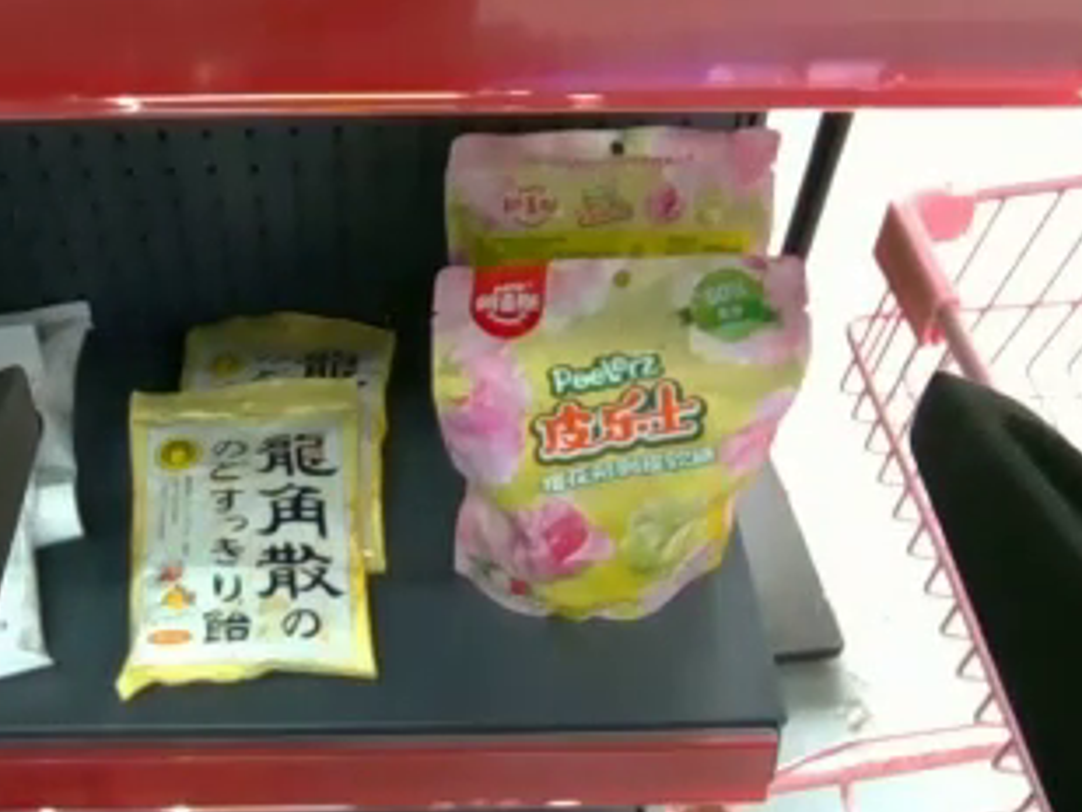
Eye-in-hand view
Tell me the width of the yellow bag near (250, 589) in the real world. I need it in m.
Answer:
0.118 meters.
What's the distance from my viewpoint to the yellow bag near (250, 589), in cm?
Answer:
60.0 centimeters.
